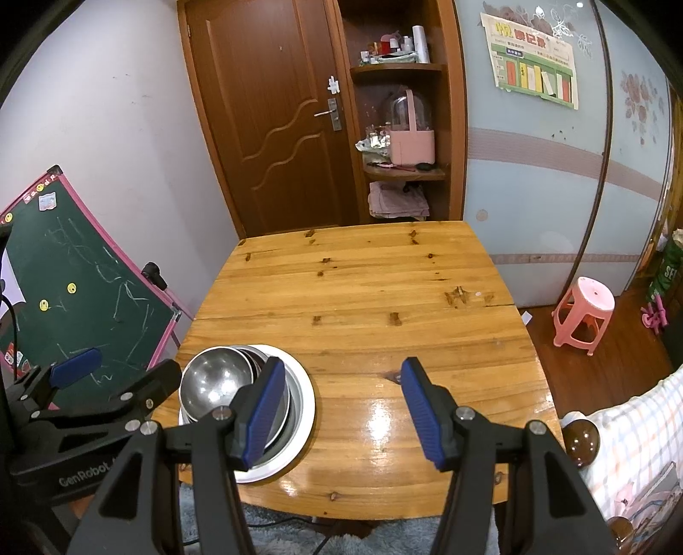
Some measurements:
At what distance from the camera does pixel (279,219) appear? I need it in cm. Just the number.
166.1
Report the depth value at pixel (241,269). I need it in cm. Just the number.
62.6
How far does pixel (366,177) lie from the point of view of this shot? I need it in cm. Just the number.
142.4
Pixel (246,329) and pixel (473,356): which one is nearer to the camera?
pixel (473,356)
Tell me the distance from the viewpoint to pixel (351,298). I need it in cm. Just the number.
49.5
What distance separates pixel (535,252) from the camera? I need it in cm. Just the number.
95.8
